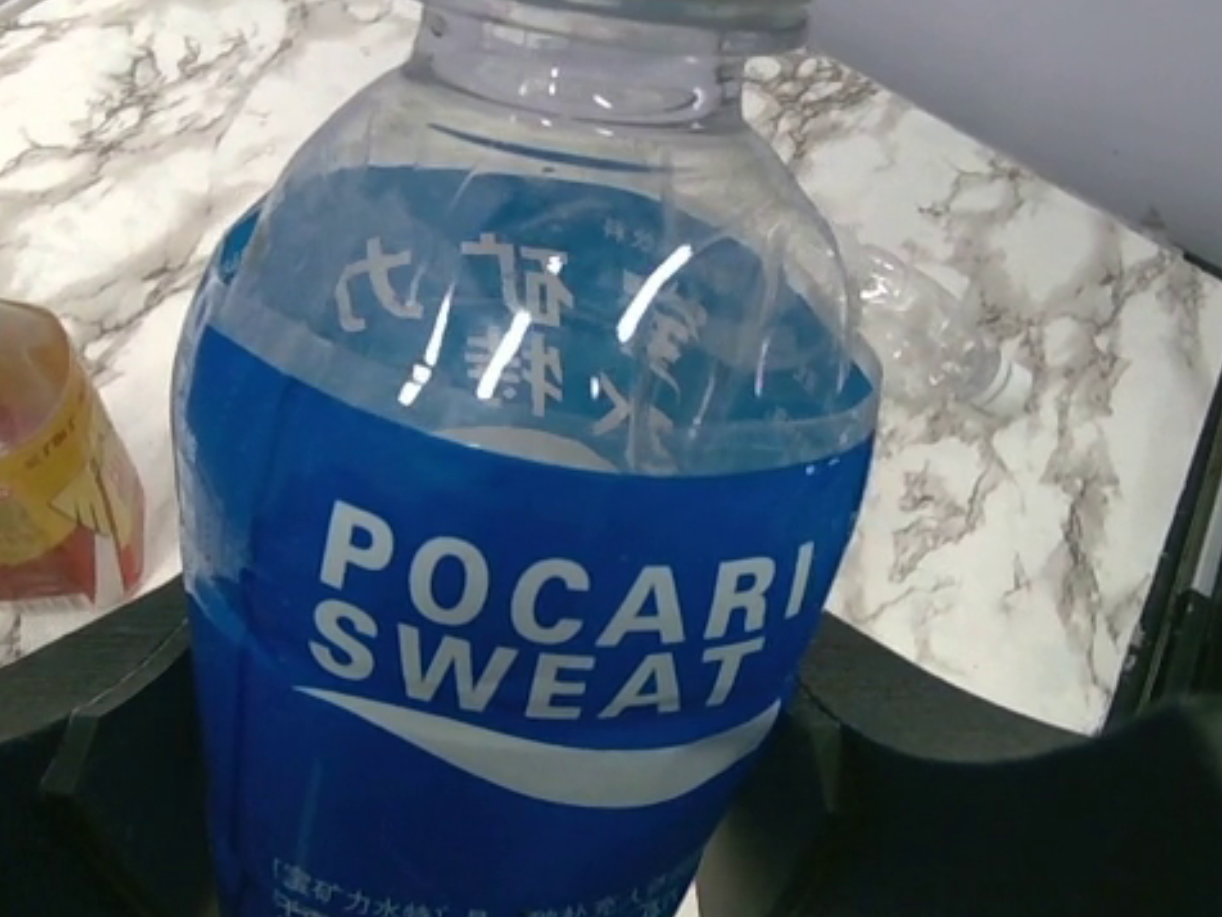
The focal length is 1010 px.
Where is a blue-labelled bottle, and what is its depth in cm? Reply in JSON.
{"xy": [527, 386], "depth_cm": 6.4}
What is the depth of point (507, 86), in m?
0.07
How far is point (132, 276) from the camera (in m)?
0.51
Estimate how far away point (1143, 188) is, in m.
0.68
